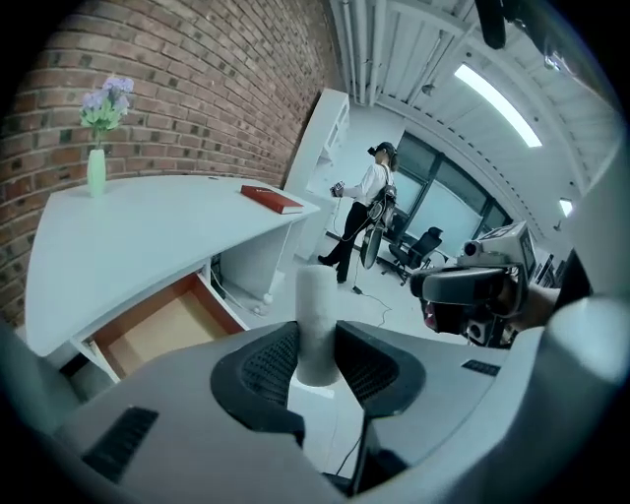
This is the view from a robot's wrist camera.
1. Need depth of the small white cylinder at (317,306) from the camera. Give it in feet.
0.3 feet.
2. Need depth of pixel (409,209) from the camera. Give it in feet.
9.6 feet.
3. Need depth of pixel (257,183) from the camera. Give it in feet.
3.5 feet.
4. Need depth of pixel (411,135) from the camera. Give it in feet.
7.8 feet.
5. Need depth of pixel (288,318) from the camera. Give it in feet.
3.6 feet.
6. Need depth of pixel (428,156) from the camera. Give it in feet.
8.1 feet.
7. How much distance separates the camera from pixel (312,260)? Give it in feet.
6.6 feet.
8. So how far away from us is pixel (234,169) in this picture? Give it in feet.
3.1 feet.
